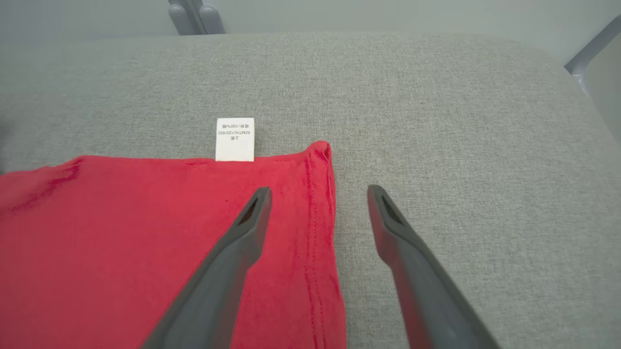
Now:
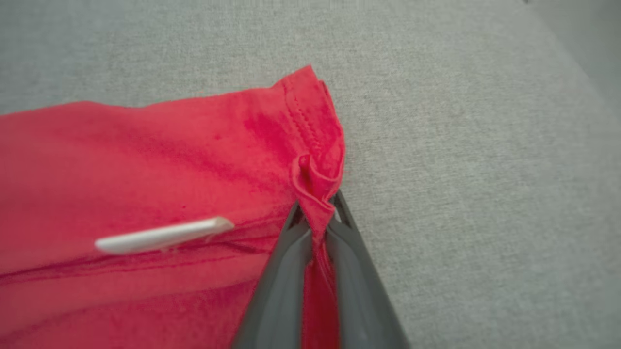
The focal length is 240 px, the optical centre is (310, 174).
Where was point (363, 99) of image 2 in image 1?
[433, 232]
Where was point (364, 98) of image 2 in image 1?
[433, 230]
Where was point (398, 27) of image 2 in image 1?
[468, 152]
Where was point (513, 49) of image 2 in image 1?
[575, 179]
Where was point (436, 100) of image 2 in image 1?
[497, 237]
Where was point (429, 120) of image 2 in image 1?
[489, 258]
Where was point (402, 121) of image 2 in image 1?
[465, 258]
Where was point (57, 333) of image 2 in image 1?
out of view
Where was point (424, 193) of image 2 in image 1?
hidden
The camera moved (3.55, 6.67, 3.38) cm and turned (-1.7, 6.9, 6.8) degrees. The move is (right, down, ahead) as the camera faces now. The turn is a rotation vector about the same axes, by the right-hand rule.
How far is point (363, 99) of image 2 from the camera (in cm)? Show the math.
In image 1: (433, 232)
Lens distortion: small
With the camera's turn undone = (433, 232) rotated by (1.7, -6.9, -6.8) degrees = (403, 209)
Parallax in y = 209 - 99 = 110 px
Pixels from centre = 209 - 174 = 35 px
Depth = (focal length * move down - pixels from centre * move ahead) / parallax = (240 * 6.67 - 35 * 3.38) / 110 = (1600.8 - 118.3) / 110 = 1482.5 / 110 = 13.5 cm
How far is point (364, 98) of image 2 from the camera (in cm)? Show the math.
In image 1: (433, 230)
Lens distortion: small
With the camera's turn undone = (433, 230) rotated by (1.7, -6.9, -6.8) degrees = (403, 207)
Parallax in y = 207 - 98 = 109 px
Pixels from centre = 207 - 174 = 33 px
Depth = (focal length * move down - pixels from centre * move ahead) / parallax = (240 * 6.67 - 33 * 3.38) / 109 = (1600.8 - 111.54) / 109 = 1489.26 / 109 = 13.7 cm
